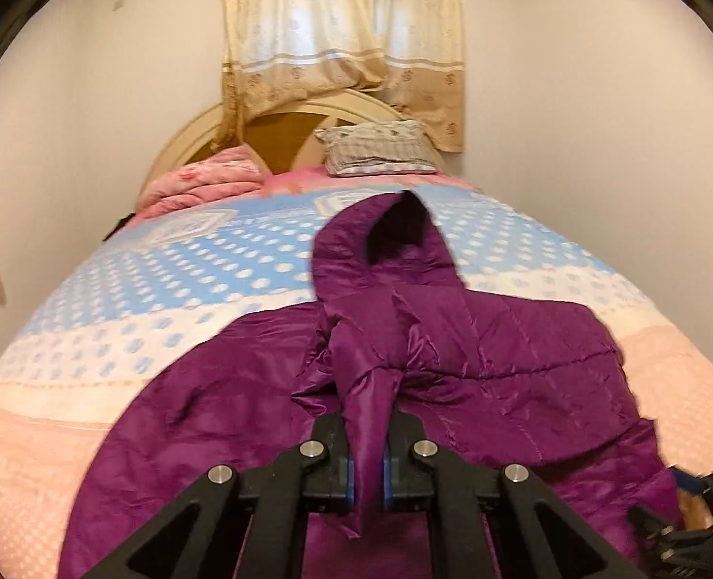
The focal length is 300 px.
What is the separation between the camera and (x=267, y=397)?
9.25 inches

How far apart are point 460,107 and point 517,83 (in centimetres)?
51.4

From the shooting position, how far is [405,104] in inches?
59.38

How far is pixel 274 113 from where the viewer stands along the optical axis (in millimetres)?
1369

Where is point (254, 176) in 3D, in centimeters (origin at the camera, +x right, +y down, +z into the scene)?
(-45.0, -50.1, 119.6)

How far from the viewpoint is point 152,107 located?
120.4 cm

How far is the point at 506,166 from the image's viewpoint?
171.2cm

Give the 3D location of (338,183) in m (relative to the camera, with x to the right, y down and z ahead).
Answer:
(-0.075, -0.444, 1.194)

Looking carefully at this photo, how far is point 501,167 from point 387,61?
3.292 ft

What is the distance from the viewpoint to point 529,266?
52.3 cm

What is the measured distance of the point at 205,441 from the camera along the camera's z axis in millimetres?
179

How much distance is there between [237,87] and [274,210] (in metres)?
0.987

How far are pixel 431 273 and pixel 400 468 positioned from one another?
0.393m

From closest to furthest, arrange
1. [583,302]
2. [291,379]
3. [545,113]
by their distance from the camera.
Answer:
[291,379], [583,302], [545,113]

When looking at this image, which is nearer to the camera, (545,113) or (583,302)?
(583,302)

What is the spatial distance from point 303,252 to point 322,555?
53.1cm

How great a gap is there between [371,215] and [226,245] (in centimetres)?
39.0

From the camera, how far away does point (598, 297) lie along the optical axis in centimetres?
41.5

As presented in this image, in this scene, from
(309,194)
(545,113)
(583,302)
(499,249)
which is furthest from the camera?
(545,113)

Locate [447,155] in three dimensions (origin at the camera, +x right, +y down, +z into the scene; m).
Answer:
(0.553, -0.842, 1.657)

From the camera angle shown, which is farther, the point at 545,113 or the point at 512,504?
the point at 545,113

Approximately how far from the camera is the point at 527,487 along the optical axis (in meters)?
0.050

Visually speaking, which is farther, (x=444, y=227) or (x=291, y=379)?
(x=444, y=227)
